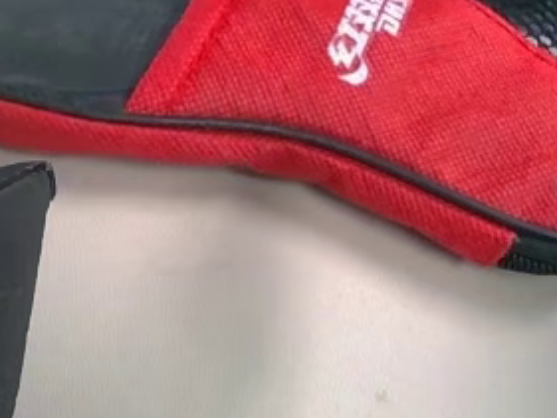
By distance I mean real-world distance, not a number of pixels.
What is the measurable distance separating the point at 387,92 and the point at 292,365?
0.067 meters

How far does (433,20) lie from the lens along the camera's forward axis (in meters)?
0.197

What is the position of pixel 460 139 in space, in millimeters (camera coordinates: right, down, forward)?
(43, -16, 185)

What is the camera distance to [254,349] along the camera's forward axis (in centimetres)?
17.2

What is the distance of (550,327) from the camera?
0.630 ft

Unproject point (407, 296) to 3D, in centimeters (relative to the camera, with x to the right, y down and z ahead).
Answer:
(3.0, 2.0, 18.7)

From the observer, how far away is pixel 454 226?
0.179 metres

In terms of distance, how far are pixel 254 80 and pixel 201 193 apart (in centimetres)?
3.0

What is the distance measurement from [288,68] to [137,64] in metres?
0.035

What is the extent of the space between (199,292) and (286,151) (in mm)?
36

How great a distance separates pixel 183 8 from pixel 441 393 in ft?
0.353

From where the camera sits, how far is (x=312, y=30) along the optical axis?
0.189 meters

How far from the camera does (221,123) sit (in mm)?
171

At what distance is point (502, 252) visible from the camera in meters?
0.181

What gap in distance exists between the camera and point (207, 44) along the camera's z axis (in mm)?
180

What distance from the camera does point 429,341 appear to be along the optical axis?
0.600 ft

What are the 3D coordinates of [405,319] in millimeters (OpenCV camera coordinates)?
(29, 25, 184)
